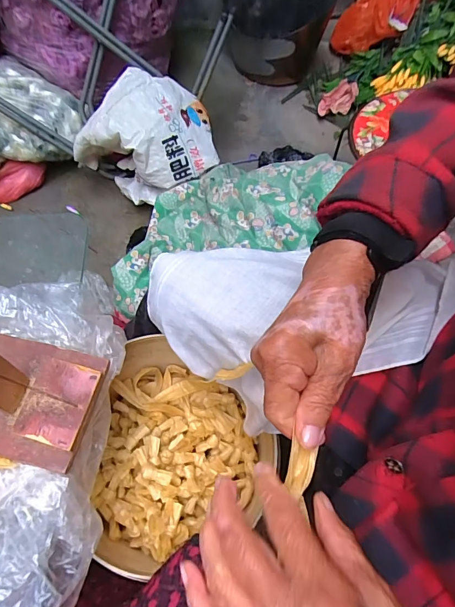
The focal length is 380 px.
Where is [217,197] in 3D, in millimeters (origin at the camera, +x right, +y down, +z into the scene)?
(-29, -228, 818)

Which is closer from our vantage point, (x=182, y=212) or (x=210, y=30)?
(x=182, y=212)

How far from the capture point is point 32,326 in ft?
1.325

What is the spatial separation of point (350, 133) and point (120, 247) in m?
0.620

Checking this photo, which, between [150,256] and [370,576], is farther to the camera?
[150,256]

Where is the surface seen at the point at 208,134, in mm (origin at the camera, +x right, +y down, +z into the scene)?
(-55, -427, 958)

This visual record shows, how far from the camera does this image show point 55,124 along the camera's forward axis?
1.038 meters

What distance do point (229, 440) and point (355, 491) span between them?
0.278 meters

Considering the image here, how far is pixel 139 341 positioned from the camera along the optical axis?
553 millimetres

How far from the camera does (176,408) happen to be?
61.8cm

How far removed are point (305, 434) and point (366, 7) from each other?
1.571m

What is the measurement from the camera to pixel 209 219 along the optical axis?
840mm

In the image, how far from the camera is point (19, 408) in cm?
36.6

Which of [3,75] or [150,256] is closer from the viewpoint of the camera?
[150,256]

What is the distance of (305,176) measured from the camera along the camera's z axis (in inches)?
30.80

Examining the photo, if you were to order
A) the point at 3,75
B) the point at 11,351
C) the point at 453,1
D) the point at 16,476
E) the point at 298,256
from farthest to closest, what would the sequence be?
1. the point at 453,1
2. the point at 3,75
3. the point at 298,256
4. the point at 11,351
5. the point at 16,476

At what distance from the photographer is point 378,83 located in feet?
4.176

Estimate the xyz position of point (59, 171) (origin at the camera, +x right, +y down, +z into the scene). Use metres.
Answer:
(-0.517, -0.401, 1.104)

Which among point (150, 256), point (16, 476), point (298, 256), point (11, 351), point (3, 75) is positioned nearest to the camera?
point (16, 476)

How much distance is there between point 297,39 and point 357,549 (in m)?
1.373

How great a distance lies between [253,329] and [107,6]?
3.401 ft

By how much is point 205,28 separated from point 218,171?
2.904ft

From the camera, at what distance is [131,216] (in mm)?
1064
